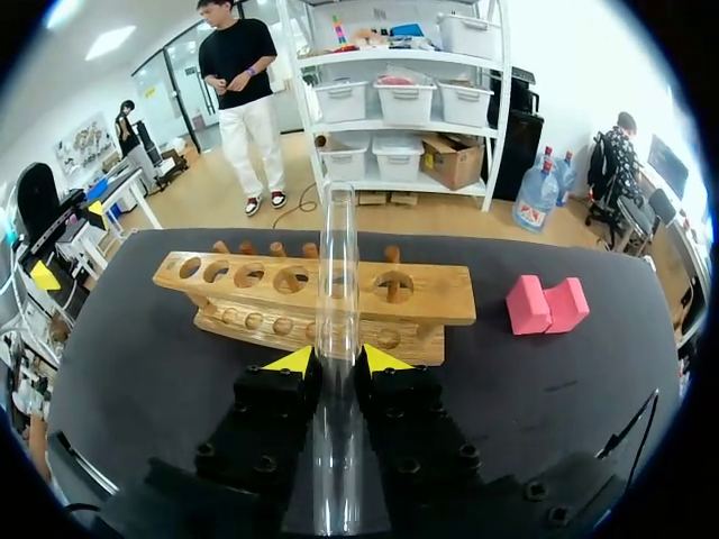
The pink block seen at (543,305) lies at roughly 15 centimetres from the camera.
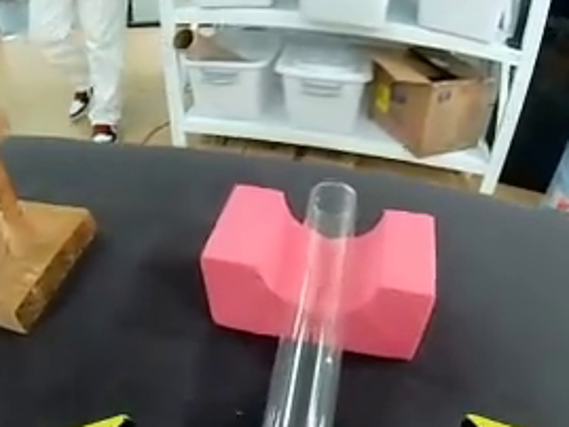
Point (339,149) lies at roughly 162 centimetres from the camera.
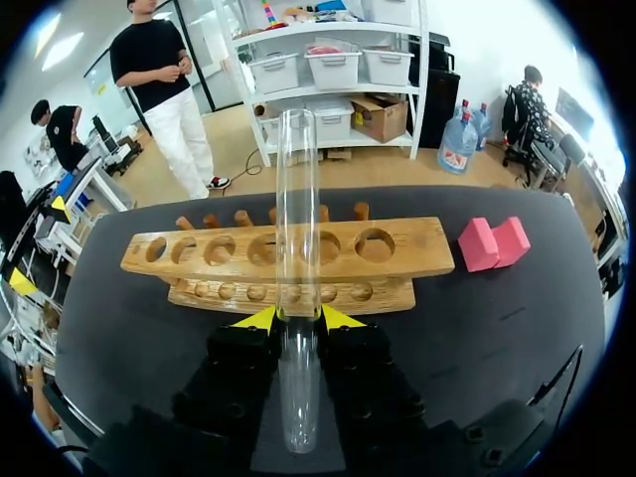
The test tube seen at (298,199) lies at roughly 10 centimetres from the camera.
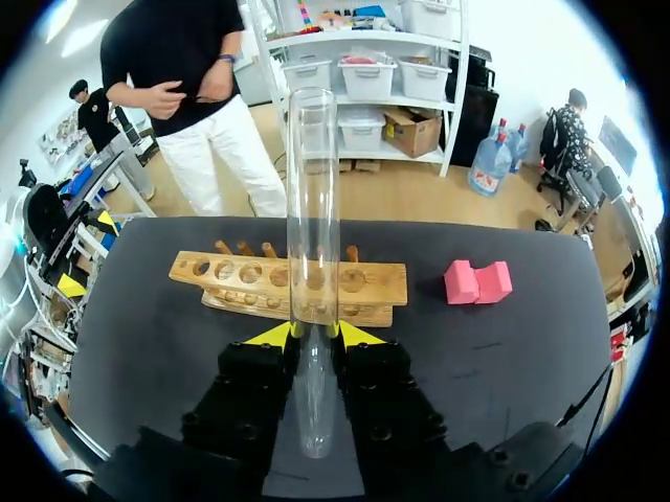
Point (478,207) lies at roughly 123 centimetres from the camera.
